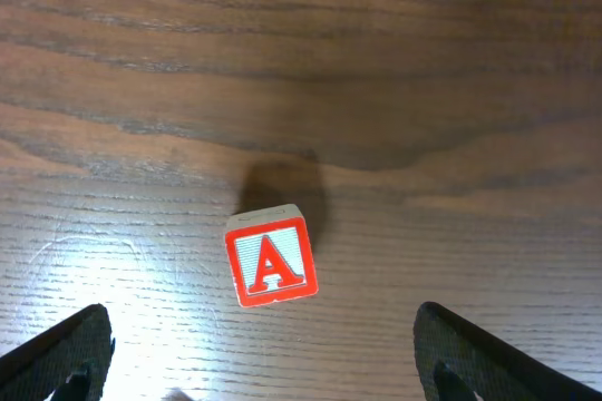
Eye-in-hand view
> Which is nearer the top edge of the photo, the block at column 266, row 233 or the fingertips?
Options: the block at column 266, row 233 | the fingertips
the block at column 266, row 233
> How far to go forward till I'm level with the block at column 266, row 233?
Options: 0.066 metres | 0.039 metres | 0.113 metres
0.039 metres
